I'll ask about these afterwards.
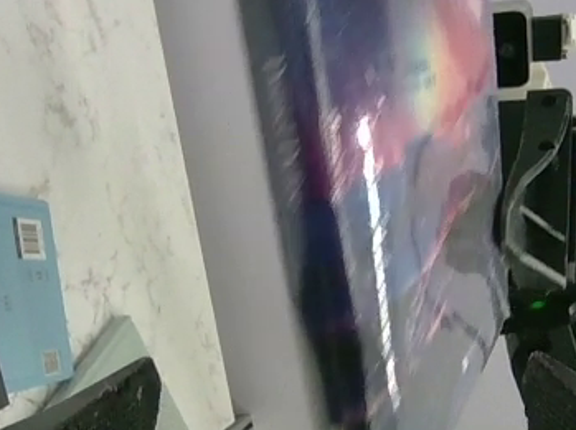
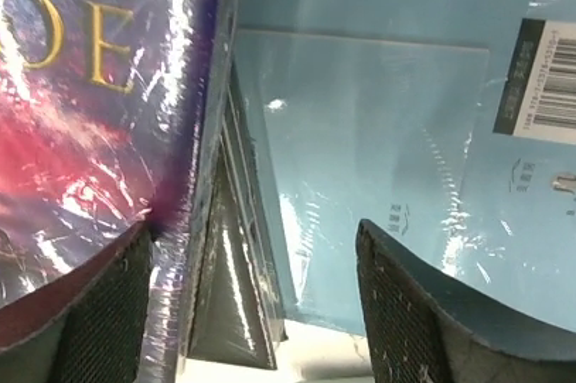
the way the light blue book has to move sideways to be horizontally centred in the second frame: left.
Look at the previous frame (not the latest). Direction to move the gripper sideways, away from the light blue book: right.
